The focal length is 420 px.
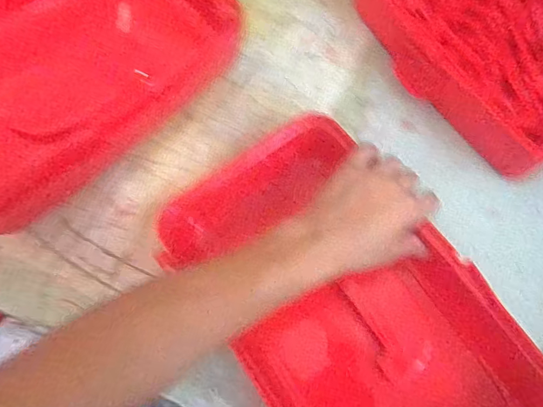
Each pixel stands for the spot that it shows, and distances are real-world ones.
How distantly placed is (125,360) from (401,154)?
34.9 centimetres

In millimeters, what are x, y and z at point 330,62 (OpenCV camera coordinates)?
(78, -185, 529)

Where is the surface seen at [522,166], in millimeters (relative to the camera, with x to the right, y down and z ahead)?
(291, -42, 452)

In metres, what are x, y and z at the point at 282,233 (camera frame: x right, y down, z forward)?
(0.010, 0.023, 0.331)

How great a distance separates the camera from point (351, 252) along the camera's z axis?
1.087 ft

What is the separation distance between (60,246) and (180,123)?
0.589 feet

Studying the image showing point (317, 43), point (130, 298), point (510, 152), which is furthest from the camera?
point (317, 43)

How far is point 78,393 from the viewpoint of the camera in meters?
0.28

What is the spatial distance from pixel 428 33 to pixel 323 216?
12.40 inches

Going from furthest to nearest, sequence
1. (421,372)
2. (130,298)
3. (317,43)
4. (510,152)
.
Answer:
(317,43)
(510,152)
(421,372)
(130,298)

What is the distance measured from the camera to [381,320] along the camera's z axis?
16.98 inches

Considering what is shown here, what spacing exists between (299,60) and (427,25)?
0.17 metres

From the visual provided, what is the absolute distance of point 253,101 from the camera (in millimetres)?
522

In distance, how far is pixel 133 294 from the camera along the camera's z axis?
30.9 centimetres

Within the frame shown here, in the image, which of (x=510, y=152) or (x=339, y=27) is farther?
(x=339, y=27)

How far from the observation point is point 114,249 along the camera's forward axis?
47.4 cm

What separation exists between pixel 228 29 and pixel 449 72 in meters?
0.28

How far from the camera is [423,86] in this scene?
0.50 meters

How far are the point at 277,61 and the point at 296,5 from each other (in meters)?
0.10

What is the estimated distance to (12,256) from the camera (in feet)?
1.56

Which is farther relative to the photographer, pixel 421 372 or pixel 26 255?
pixel 26 255

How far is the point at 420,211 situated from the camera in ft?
1.14

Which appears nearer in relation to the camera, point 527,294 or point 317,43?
point 527,294
